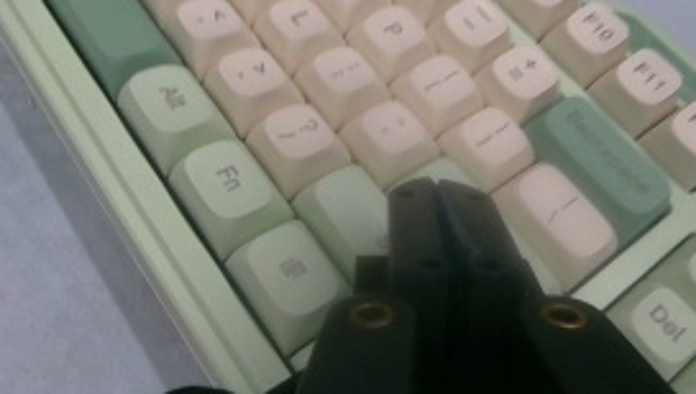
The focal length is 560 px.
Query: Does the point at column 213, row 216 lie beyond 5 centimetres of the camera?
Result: yes
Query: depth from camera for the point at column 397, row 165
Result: Somewhere near 12.2 centimetres.
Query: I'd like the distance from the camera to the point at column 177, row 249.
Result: 11.4 centimetres, roughly.
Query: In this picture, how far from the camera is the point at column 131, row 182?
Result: I'd estimate 12.0 centimetres.
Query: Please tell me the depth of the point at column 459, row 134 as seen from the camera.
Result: It's 12.8 centimetres away.
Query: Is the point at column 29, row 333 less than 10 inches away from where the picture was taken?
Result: yes
